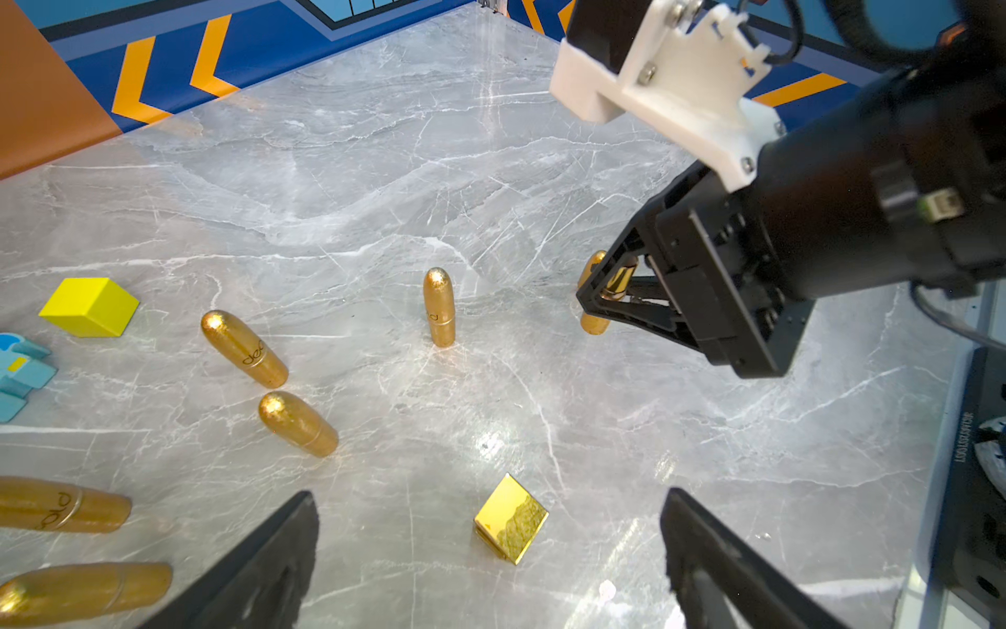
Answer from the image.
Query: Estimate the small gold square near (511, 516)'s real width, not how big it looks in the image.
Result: 23 millimeters
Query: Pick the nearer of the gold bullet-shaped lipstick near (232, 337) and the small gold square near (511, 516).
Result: the small gold square
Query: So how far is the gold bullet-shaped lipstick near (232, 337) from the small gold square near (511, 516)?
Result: 171 millimeters
